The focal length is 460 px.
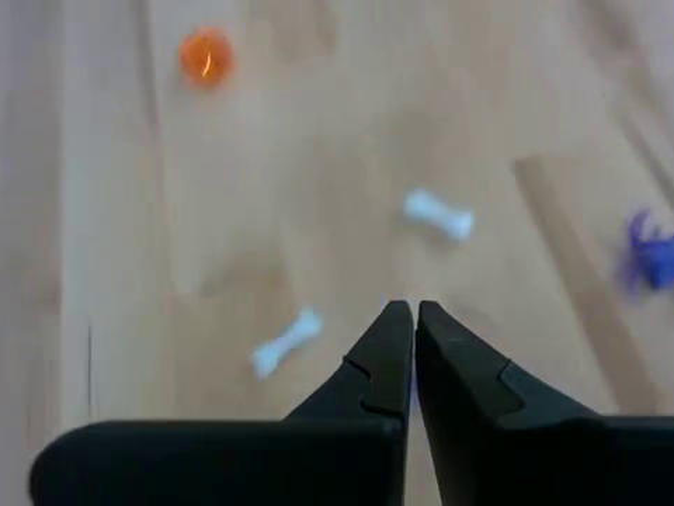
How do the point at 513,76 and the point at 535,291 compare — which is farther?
the point at 513,76

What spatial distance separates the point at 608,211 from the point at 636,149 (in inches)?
1.04

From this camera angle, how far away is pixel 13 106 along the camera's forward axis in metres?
0.22

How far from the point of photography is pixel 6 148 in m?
0.21

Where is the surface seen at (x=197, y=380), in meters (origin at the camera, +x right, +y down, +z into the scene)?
(-0.046, 0.042, 0.155)

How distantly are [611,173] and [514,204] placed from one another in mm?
35

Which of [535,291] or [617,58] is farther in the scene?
[617,58]

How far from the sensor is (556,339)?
0.439ft

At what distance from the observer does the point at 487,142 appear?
0.532 ft

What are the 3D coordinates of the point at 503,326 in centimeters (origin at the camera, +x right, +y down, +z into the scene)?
(5.2, 2.3, 13.9)

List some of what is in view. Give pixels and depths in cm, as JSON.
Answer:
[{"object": "spiky purple spider", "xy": [663, 253], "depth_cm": 13.4}]

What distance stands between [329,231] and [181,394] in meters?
0.07

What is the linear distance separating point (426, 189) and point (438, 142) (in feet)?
0.07

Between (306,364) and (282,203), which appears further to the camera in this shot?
(282,203)

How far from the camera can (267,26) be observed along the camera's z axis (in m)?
0.21

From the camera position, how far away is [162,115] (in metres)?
0.20

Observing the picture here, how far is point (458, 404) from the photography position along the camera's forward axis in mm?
71

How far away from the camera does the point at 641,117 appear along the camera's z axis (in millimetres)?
152
